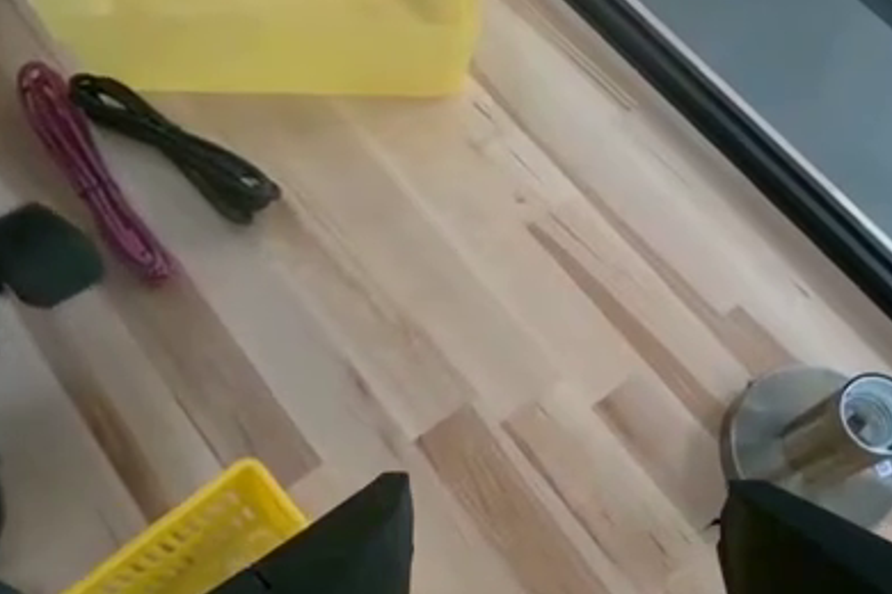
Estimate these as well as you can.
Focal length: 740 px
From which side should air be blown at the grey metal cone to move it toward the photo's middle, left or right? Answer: right
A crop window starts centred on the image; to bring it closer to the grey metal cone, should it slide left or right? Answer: right
